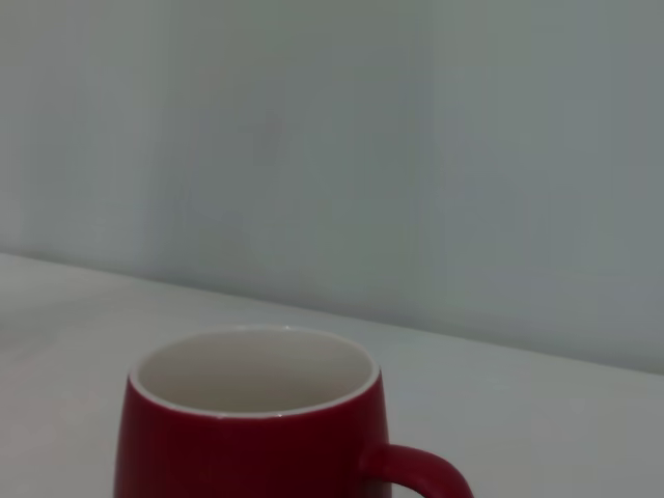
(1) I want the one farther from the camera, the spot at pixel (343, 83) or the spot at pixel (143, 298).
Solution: The spot at pixel (143, 298) sits farther back.
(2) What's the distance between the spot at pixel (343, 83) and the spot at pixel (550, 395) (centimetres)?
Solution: They're about 29.1 centimeters apart.
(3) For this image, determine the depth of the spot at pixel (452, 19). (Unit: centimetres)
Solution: Approximately 47.3 centimeters.
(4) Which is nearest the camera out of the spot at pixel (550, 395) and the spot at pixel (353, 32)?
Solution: The closer one is the spot at pixel (550, 395).
